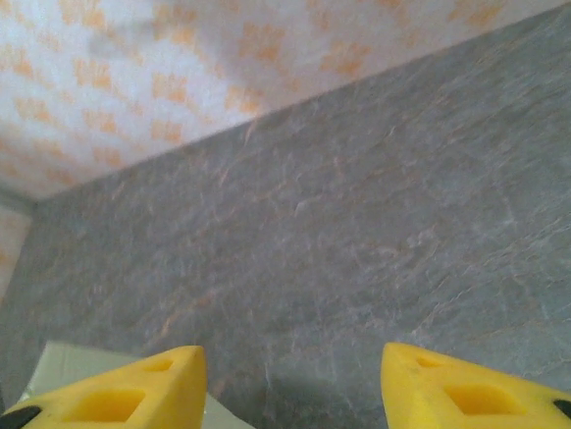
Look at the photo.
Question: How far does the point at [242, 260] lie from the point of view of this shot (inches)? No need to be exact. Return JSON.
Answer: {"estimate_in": 17}

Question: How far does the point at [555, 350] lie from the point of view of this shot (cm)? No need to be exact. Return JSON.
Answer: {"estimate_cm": 26}

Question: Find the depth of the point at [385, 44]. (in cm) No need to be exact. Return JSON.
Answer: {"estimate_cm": 41}

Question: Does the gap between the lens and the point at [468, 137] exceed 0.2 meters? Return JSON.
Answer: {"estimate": true}

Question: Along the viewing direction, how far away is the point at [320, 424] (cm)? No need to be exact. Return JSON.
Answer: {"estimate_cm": 32}

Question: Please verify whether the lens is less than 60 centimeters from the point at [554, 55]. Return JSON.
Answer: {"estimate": true}

